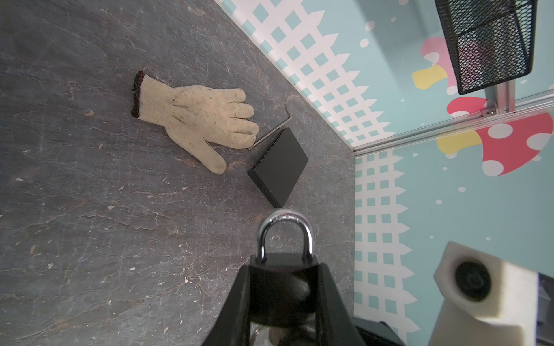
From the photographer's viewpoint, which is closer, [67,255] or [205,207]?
[67,255]

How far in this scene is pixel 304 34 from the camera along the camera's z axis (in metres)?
0.486

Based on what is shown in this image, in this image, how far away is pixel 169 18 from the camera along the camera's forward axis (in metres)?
0.336

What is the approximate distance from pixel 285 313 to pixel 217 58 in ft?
1.415

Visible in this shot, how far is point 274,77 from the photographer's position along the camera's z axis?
51.1 centimetres

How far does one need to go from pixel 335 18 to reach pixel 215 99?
0.333 meters

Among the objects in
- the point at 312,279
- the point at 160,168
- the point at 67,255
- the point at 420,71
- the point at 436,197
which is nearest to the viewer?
the point at 312,279

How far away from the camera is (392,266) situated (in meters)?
0.600

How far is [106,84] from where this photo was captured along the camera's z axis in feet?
0.844

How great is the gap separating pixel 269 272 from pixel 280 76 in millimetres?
529

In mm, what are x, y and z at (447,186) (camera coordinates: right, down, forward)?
(506, 54, 586)

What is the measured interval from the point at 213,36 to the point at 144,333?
1.540 ft

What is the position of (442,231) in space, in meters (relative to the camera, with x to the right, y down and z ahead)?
(0.461, 0.171, 0.552)

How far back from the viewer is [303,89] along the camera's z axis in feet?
2.060

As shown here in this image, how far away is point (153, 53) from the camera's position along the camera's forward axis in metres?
0.306

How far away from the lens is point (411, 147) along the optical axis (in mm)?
707

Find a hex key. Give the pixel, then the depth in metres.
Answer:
(271, 132), 0.459 metres

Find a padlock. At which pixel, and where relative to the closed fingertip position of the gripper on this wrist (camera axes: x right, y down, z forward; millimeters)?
[283,260], offset (2, -11, -5)

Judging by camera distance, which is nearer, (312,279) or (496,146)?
(312,279)

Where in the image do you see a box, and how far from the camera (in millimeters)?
(278, 167), 425 millimeters
